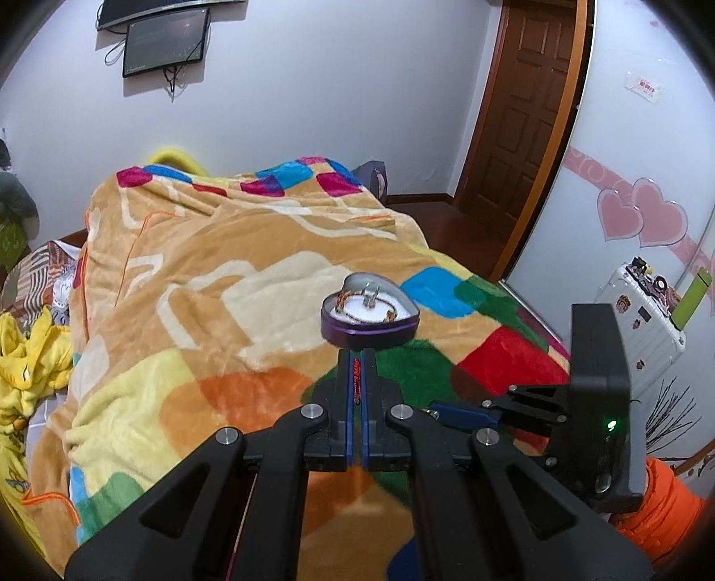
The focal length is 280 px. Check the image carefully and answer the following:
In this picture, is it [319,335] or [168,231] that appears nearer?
[319,335]

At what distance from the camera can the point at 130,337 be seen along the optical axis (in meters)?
0.23

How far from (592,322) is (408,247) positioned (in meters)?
0.37

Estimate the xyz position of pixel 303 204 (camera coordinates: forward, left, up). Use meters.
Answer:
(0.697, 0.146, 0.223)

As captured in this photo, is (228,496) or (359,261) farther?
(359,261)

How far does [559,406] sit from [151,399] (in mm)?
310

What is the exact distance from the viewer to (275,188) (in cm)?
72.4

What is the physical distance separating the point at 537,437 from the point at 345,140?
1.66 m

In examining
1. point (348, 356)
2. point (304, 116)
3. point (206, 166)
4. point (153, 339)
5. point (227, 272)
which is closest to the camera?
point (348, 356)

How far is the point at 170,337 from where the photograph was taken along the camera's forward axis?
23.4 centimetres

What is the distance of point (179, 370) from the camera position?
0.609ft

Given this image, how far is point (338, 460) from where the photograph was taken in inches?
2.60

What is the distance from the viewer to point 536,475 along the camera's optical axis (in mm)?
46

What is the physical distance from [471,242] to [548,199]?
860 mm

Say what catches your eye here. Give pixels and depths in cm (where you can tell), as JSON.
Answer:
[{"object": "white suitcase", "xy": [644, 326]}, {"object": "wooden door", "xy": [527, 112], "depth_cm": 131.4}, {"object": "purple heart-shaped tin", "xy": [370, 315]}]

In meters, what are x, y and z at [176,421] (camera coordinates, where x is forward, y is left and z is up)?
(0.146, 0.128, -0.094)

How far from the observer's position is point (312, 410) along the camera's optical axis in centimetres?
8.0

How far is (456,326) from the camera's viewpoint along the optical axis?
313mm
